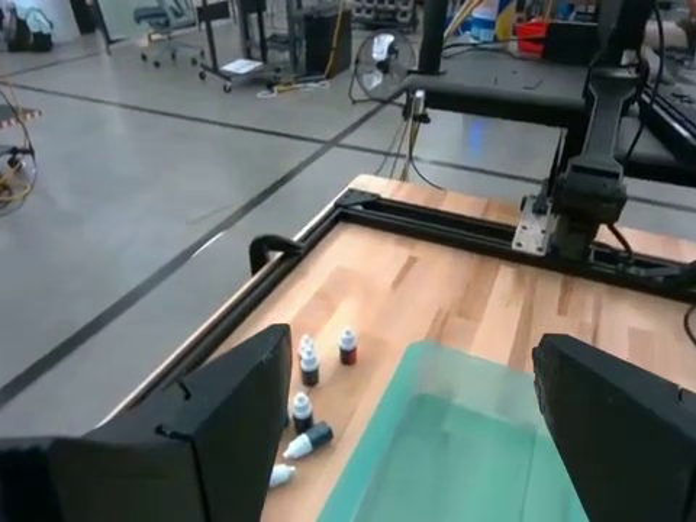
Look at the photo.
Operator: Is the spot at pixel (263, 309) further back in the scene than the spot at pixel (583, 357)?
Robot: yes
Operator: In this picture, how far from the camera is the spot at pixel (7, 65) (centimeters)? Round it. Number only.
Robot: 448
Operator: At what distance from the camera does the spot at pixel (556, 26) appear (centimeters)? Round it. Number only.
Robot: 108
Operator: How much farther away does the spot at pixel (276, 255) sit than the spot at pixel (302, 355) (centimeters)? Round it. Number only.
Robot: 19
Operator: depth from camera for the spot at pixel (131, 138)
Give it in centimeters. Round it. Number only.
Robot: 335
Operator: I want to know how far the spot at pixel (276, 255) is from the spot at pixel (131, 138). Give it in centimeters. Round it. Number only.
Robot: 312
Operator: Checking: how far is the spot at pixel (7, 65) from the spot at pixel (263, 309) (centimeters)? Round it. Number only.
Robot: 524
